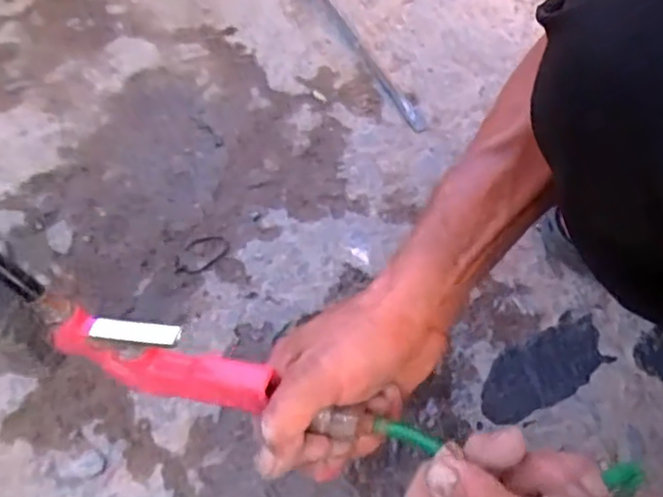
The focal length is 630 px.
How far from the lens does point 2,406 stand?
51.9 cm

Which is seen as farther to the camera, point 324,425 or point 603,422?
point 603,422

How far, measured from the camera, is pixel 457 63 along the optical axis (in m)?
0.607

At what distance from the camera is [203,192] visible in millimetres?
575

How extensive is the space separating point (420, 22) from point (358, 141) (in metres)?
0.169

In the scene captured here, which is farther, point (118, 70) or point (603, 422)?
point (118, 70)

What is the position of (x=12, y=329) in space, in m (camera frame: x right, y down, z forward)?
(-0.159, 0.038, 0.356)

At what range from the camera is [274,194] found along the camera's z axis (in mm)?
571

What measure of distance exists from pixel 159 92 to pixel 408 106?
24.0 cm

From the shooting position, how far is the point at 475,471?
30.2cm

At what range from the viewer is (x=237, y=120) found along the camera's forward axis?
1.982ft

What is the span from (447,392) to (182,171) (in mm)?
302

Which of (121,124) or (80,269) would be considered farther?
(121,124)

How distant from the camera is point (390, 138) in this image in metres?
0.580

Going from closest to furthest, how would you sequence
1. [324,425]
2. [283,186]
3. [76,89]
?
1. [324,425]
2. [283,186]
3. [76,89]

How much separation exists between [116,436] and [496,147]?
0.343 meters

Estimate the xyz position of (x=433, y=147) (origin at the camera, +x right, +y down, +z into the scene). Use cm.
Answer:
(9.6, -9.5, 57.5)

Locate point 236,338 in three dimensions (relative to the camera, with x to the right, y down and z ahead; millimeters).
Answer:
(-69, 67, 511)

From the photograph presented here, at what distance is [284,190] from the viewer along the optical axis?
570 mm

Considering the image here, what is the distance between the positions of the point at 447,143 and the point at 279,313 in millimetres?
218

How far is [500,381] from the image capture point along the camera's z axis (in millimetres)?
479

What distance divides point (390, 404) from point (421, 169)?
0.262 meters

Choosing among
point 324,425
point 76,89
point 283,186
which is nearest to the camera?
point 324,425
